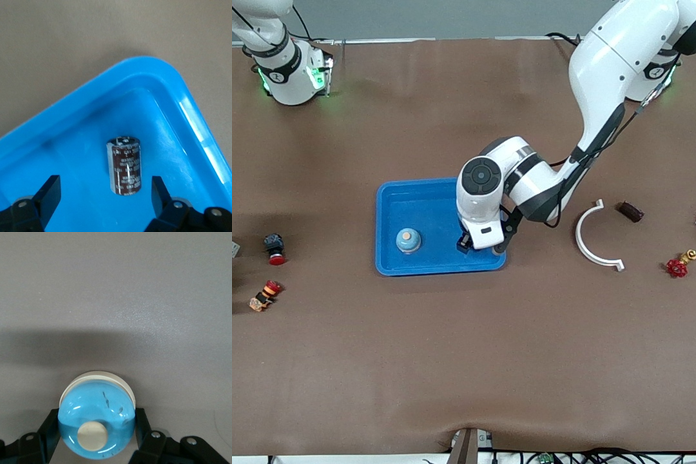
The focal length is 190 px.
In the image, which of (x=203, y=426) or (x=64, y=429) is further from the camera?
(x=203, y=426)

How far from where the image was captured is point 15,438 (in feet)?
0.535

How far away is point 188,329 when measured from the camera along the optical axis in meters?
0.163

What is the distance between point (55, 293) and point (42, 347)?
0.155 feet

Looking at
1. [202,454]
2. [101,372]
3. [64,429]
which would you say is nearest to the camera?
[202,454]

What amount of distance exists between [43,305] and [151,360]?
4.07 inches

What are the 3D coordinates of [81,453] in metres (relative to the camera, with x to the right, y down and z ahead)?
(-0.024, 0.072, 0.126)

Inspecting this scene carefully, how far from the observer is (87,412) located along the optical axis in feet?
0.400

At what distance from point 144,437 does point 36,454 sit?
0.202ft

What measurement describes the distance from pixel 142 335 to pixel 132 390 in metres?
0.049

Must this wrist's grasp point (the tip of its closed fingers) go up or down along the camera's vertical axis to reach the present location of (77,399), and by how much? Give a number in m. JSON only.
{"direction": "up", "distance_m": 0.025}

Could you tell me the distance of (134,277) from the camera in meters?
0.158

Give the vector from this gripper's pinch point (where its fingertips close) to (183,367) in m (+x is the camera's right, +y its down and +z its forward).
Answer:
(0.075, -0.043, 0.002)

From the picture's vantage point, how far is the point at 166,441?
110 mm

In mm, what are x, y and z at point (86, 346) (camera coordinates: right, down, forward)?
(-26, -1, 160)

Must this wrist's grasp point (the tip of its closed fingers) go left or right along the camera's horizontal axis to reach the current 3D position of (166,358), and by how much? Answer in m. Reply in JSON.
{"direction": "right", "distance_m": 0.060}

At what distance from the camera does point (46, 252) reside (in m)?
0.153

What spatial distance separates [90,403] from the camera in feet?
0.406

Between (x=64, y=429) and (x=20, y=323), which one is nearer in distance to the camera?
(x=64, y=429)

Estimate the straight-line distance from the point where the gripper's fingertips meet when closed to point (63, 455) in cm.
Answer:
4.9

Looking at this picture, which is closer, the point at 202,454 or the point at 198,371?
the point at 202,454

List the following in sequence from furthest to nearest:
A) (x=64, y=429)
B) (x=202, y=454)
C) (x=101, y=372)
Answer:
(x=101, y=372), (x=64, y=429), (x=202, y=454)

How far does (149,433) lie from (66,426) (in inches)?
2.16

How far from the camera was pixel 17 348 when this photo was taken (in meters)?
0.158

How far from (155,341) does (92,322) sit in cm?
5.6

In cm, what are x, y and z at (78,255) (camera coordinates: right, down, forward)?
(-3.2, -7.7, 15.5)

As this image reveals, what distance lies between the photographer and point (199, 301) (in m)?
0.162
